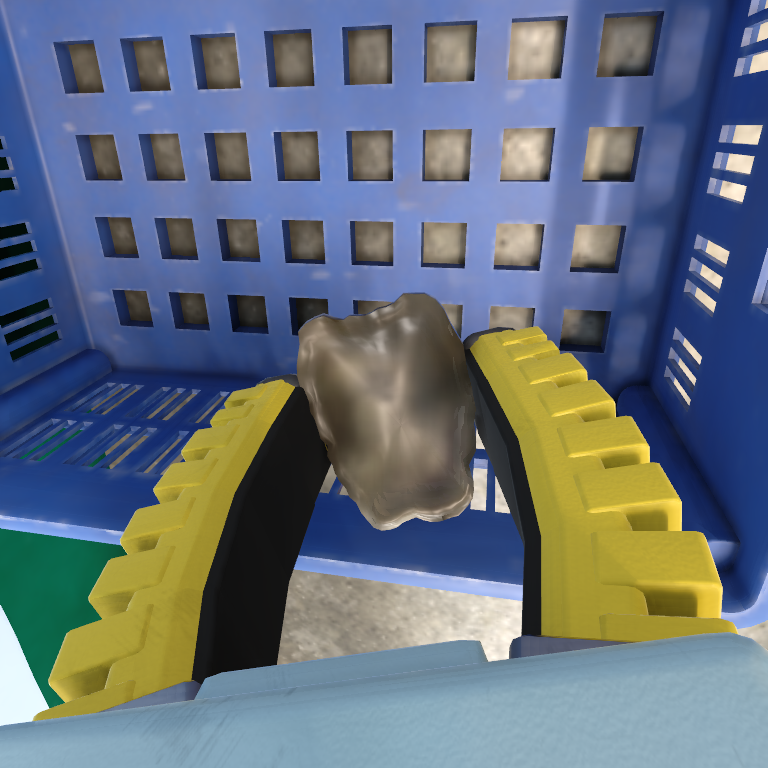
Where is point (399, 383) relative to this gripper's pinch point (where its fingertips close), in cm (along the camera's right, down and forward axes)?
(0.2, -0.7, 0.0)

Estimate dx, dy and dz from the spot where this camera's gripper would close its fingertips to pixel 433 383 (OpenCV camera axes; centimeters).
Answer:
(1.1, -0.7, -0.3)

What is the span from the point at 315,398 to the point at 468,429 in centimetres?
4.0

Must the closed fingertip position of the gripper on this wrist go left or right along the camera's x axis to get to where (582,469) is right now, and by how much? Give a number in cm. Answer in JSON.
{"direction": "right", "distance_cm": 2.8}

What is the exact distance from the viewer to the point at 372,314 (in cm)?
12.6

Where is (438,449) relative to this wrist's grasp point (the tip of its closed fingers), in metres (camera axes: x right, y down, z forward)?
(0.013, 0.011, 0.006)

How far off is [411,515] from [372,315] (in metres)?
0.058

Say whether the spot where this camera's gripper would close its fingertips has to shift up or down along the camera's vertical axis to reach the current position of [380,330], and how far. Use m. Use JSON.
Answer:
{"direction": "up", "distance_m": 0.020}

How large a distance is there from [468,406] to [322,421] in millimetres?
38

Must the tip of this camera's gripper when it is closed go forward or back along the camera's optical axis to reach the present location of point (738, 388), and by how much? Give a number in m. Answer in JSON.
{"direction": "forward", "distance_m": 0.068}

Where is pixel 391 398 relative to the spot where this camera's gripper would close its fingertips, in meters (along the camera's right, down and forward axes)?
(0.000, -0.003, 0.002)

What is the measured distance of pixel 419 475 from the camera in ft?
0.490

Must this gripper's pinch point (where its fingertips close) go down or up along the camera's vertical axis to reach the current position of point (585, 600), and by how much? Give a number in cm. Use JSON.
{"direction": "down", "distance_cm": 1.8}

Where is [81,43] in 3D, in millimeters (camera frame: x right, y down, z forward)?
(-176, -198, 311)

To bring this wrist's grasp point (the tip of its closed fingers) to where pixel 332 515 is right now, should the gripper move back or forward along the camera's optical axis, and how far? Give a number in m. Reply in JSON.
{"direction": "forward", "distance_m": 0.100}

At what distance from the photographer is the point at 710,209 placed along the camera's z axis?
9.76 inches

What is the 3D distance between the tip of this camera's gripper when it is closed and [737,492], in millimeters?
151

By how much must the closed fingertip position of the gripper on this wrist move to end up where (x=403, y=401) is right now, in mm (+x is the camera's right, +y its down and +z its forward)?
(3, -2, 3)

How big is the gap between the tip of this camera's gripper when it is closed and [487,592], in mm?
108

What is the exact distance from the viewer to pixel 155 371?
386mm
